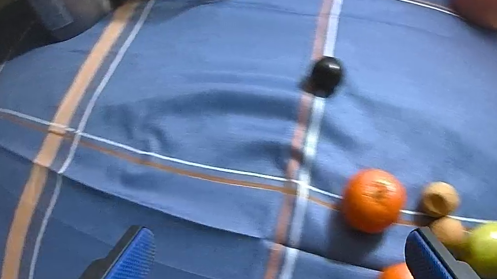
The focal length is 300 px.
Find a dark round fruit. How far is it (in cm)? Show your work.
Position in the image: (327, 70)
Opposite edges: (321, 96), (331, 57)
Span in the image = sqrt((331 - 321)^2 + (96 - 57)^2) = 40 px
Physical span ≈ 3.2 cm
Distance = focal length * physical span / span in the image = 300 * 3.2 / 40 = 24.0 cm
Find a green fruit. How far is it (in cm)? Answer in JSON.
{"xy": [494, 246], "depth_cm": 14.5}
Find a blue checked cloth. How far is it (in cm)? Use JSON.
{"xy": [174, 119], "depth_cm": 23.0}
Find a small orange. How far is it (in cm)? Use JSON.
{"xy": [374, 197], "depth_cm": 16.7}
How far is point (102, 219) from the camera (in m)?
0.20
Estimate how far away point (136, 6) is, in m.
0.30
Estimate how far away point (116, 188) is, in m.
0.21
